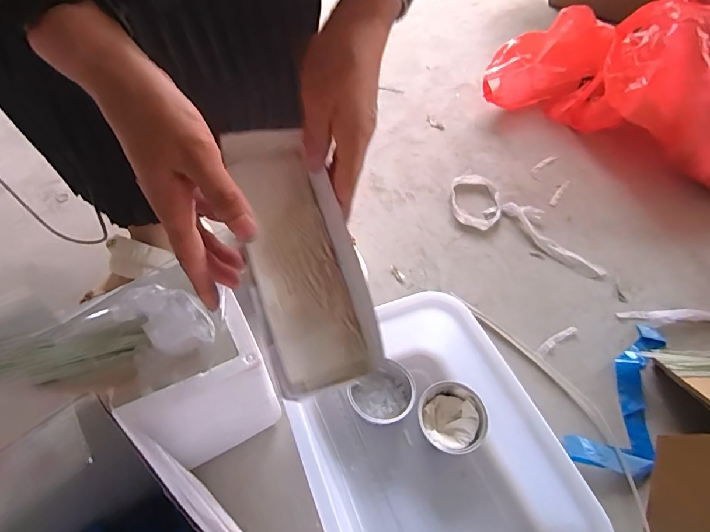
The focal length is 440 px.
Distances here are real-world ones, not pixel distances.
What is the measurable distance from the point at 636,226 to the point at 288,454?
0.73 metres

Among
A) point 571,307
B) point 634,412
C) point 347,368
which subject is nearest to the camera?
point 347,368

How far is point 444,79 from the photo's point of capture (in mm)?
1121

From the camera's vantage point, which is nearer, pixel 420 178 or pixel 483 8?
pixel 420 178

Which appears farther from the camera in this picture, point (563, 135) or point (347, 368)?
point (563, 135)

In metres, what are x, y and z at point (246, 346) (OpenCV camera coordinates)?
(-0.104, 0.077, 0.418)

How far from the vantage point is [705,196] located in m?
0.84

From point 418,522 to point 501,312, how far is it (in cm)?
31.6

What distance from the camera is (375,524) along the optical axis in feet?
1.54

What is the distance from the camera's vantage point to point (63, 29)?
24.7 centimetres

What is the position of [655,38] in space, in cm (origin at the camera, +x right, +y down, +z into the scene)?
(59.1, -44.8, 85.8)

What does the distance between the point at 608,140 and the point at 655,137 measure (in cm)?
9.8

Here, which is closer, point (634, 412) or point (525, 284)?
point (634, 412)

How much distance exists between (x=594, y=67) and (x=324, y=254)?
0.99 meters

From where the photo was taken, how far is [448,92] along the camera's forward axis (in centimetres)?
107.0

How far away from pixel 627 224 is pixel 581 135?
0.28m

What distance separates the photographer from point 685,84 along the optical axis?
77.4cm

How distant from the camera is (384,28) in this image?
31.6cm

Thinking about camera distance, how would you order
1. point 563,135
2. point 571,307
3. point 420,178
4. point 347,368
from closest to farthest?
point 347,368 → point 571,307 → point 420,178 → point 563,135

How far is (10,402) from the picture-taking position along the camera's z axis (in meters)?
0.38

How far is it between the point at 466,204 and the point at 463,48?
695mm

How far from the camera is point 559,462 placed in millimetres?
451

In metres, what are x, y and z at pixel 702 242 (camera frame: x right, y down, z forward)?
(0.617, -0.041, 0.776)
